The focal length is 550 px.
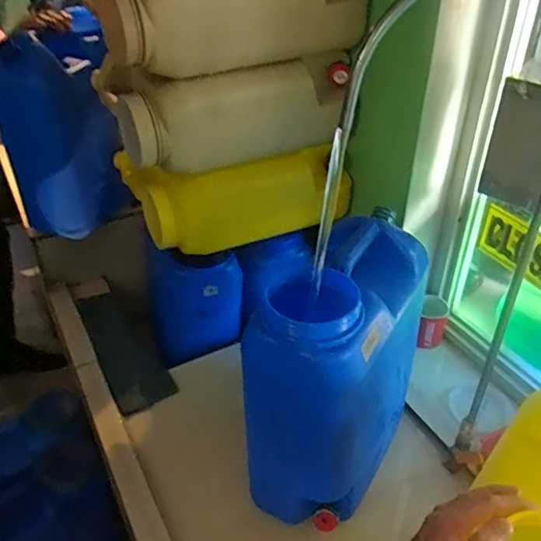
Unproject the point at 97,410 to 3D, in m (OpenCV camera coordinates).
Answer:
(-0.333, 0.270, 1.064)

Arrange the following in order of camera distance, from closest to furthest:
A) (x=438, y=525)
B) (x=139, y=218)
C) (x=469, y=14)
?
(x=438, y=525) < (x=469, y=14) < (x=139, y=218)

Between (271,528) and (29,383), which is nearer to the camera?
(271,528)

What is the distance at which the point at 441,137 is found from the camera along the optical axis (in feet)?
3.246

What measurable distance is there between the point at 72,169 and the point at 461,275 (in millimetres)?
857

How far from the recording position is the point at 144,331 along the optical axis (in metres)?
1.297

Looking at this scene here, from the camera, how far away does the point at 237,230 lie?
107.6cm

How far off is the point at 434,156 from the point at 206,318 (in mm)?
551

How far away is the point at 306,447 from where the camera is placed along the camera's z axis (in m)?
0.749

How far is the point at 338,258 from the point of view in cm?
74.8

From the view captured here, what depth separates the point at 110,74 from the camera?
105.6 centimetres

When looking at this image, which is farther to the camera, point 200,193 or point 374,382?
point 200,193

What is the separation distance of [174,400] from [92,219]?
18.19 inches

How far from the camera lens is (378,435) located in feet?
2.652

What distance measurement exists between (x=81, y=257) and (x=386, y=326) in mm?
826

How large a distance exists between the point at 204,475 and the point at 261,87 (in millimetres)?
710

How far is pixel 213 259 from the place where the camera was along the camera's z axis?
43.66 inches

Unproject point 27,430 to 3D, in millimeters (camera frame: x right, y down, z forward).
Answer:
(-578, 380, 1313)

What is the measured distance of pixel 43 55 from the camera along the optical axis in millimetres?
1040

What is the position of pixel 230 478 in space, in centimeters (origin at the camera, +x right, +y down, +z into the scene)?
(-7.5, 38.8, 103.1)

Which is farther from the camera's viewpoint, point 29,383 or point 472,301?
point 29,383

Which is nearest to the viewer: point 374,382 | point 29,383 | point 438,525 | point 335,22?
point 438,525

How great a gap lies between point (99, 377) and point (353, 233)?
625mm
